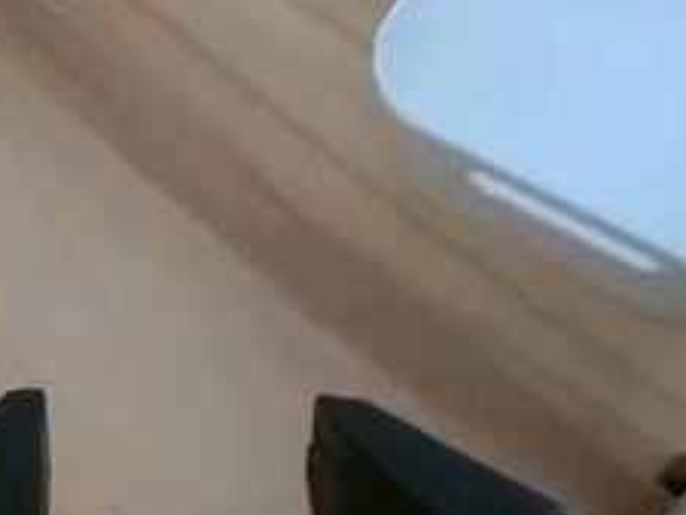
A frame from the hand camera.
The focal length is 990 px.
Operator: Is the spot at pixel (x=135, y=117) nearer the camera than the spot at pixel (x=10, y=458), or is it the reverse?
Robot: spot at pixel (x=10, y=458)
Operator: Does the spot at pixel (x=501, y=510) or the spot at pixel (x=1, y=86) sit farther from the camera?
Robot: spot at pixel (x=1, y=86)
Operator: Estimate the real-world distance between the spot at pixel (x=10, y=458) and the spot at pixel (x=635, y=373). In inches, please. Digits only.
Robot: 11.9
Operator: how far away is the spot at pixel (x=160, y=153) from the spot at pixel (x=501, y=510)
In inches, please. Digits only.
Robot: 12.2
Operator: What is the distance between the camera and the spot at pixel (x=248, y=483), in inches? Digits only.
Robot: 13.6
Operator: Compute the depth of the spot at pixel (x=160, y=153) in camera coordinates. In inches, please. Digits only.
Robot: 14.7
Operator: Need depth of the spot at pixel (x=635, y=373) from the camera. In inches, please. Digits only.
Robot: 14.0
